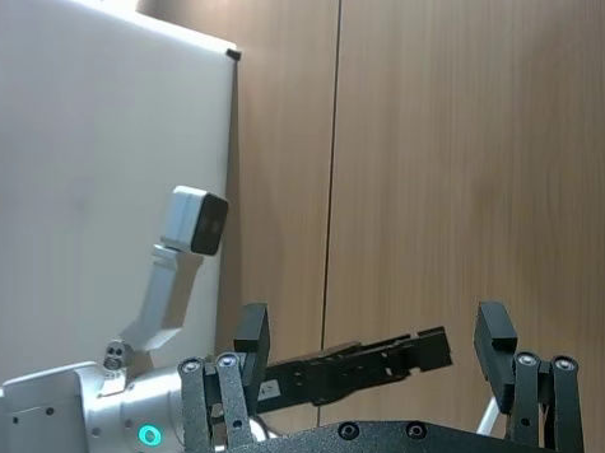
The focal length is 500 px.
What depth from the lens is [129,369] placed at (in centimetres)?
34.4

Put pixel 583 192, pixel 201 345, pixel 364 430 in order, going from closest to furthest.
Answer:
pixel 364 430 < pixel 583 192 < pixel 201 345

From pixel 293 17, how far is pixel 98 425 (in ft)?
2.22

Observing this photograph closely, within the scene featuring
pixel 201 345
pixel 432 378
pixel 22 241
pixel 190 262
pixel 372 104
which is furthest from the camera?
pixel 201 345

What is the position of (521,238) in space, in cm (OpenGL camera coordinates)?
(19.7, -1.1, -43.5)

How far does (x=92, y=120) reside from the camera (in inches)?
33.03

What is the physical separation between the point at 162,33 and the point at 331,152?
431 millimetres

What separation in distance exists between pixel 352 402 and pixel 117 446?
36.0 centimetres

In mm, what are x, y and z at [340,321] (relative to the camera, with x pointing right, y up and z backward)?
(51, -124, -657)

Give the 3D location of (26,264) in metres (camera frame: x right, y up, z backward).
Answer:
(-0.418, -0.057, -0.791)

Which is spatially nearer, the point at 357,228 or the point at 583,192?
the point at 583,192

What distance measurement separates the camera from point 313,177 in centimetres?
72.8

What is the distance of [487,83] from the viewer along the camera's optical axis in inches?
18.80

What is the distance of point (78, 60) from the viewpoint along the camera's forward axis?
2.702 feet

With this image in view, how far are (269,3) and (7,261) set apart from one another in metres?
0.59

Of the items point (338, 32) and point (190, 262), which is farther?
point (338, 32)

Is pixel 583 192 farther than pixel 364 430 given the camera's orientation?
Yes

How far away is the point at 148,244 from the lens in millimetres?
898

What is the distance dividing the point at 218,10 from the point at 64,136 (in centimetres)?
45.5

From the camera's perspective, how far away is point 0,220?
30.33 inches

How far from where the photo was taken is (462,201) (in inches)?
19.47

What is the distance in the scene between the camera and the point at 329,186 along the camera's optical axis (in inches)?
27.41

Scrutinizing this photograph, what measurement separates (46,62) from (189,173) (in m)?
0.28
